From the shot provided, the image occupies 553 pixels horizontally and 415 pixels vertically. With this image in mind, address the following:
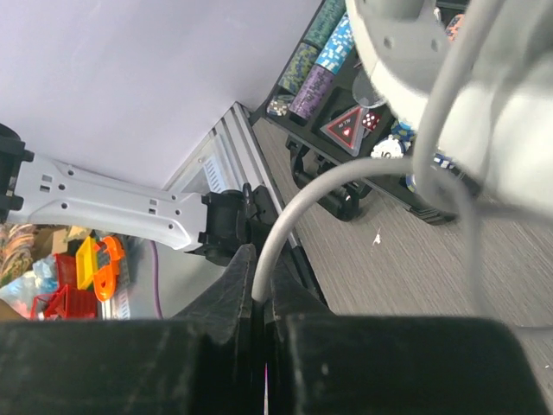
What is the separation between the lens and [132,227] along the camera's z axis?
1.314 ft

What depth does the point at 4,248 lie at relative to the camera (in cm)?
317.9

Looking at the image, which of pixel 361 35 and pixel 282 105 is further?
pixel 282 105

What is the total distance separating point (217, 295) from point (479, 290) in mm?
348

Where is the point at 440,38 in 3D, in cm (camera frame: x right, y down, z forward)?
(6.1, -6.3, 14.2)

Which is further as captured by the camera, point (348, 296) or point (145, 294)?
point (145, 294)

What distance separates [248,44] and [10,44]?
1.181 feet

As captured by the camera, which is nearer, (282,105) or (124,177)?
(282,105)

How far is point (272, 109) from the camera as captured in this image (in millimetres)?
557

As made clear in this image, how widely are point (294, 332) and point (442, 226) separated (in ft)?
1.331

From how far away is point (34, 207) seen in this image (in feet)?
1.117

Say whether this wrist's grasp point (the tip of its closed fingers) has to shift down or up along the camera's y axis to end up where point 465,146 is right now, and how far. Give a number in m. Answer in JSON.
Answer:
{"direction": "up", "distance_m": 0.036}

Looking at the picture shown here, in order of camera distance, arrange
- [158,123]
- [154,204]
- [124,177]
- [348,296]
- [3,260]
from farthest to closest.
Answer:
[3,260] > [124,177] > [158,123] > [348,296] > [154,204]

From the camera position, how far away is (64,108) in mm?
619

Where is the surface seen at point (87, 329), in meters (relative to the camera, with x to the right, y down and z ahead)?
(-0.017, 0.011, 0.033)

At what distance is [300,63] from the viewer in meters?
0.532

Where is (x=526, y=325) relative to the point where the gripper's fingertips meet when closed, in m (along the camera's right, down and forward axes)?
(0.229, 0.085, 0.184)

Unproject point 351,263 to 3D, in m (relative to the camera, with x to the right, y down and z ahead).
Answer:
(0.093, 0.070, 0.470)

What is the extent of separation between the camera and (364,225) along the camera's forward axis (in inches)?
18.59

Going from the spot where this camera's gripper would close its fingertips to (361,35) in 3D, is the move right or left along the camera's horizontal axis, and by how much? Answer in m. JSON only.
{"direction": "right", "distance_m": 0.038}

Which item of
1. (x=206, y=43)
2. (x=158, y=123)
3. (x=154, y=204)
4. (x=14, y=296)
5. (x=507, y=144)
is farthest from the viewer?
(x=14, y=296)

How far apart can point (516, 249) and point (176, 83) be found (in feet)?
1.869

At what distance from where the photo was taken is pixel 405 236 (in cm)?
43.0

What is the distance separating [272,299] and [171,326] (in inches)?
2.38

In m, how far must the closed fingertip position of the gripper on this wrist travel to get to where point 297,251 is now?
0.384

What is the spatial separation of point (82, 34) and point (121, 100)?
12.5 centimetres

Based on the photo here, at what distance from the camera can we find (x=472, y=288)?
14.52 inches
